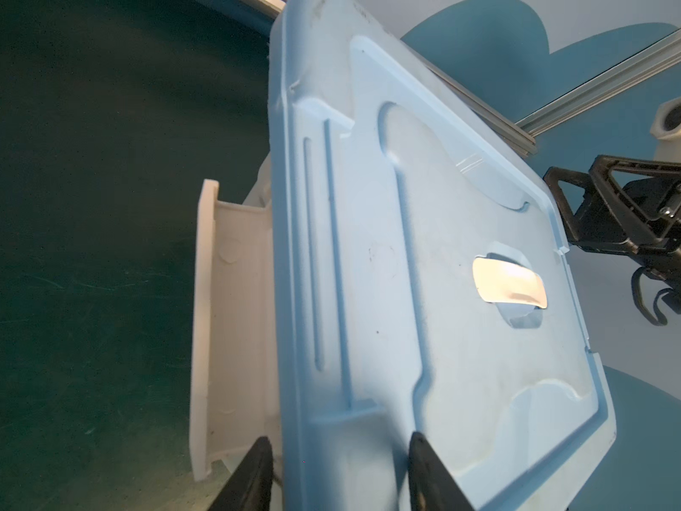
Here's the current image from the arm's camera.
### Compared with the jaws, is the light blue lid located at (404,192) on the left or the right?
I'm going with right.

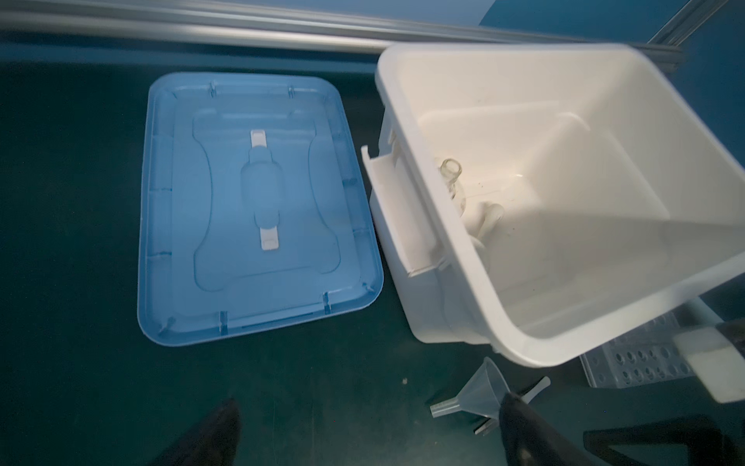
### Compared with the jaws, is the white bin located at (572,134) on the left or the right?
I'm going with right.

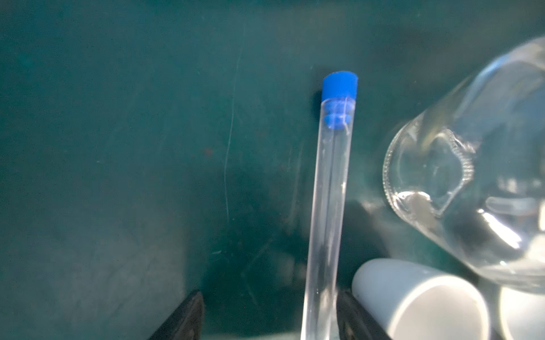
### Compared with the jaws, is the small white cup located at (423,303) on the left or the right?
I'm going with right.

